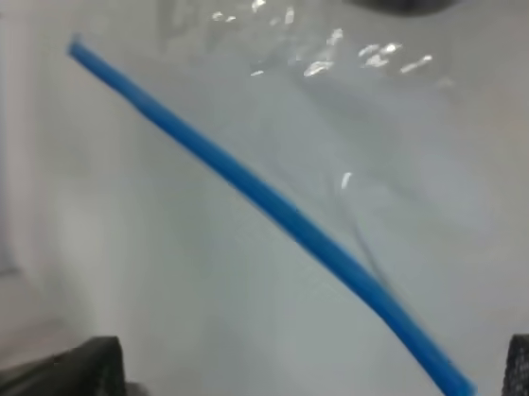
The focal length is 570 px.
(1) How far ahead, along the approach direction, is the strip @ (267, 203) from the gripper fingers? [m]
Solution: 0.231 metres
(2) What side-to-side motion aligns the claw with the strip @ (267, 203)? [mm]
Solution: Left 14 millimetres
